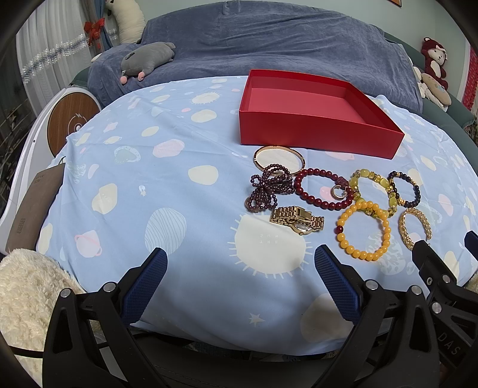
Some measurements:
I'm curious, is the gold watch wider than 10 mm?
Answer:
Yep
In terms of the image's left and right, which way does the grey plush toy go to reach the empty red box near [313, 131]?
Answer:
Right
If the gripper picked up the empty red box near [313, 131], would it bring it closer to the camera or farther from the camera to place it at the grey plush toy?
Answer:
Farther
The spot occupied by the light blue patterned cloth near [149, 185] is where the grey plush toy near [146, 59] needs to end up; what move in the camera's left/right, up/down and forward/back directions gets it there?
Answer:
Right 457 mm, down 799 mm and back 587 mm
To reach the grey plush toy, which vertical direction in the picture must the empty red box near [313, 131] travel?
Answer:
Up
